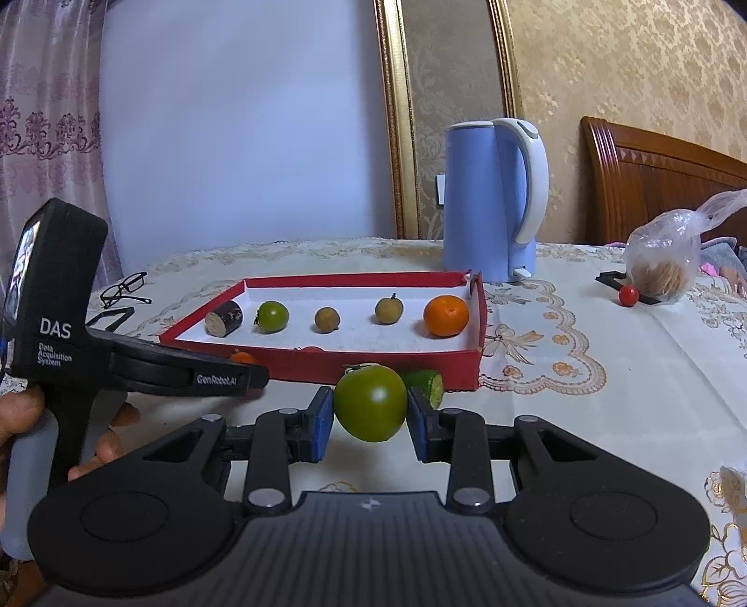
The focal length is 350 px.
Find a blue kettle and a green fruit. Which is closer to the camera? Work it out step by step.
Blue kettle: pixel (496, 184), depth ≈ 43.4 cm
Green fruit: pixel (369, 395), depth ≈ 12.6 cm
Depths: 12.6 < 43.4
Closer to the camera: green fruit
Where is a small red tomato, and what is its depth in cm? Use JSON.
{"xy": [629, 293], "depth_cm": 35.2}
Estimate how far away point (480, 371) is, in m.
0.28
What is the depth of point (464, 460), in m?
0.07
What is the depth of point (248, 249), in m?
0.90
